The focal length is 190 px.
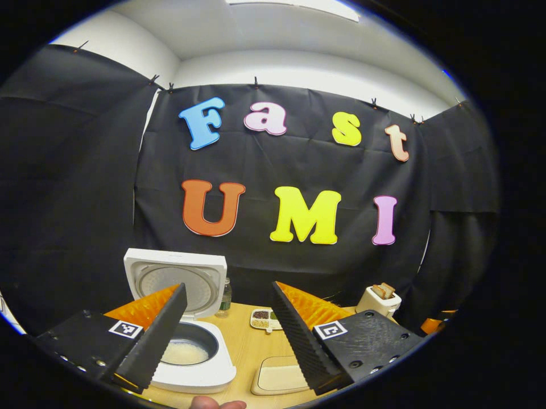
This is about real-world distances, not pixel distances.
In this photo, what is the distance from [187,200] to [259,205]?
350mm

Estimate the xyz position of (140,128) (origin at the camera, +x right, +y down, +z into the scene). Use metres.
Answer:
(-0.677, -0.481, 0.696)

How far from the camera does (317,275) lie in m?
0.824

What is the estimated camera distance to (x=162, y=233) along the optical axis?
2.558 feet

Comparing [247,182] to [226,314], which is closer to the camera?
[226,314]

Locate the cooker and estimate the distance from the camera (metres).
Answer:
(188, 341), 0.317 metres

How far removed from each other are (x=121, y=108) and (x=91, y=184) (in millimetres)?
460

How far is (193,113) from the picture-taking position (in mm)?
797

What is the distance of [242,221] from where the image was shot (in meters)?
0.833

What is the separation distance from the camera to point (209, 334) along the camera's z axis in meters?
0.312

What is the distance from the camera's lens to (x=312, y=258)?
0.828 metres

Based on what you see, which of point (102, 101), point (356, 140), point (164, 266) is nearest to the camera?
point (164, 266)

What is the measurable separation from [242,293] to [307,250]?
398mm

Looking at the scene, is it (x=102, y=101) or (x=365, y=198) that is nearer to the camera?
(x=102, y=101)

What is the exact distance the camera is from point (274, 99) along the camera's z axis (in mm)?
834

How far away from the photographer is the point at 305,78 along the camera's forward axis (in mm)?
860

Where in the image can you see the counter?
(242, 346)

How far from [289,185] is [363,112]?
70.3cm

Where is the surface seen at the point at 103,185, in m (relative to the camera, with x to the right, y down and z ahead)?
(-0.731, -0.103, 0.531)
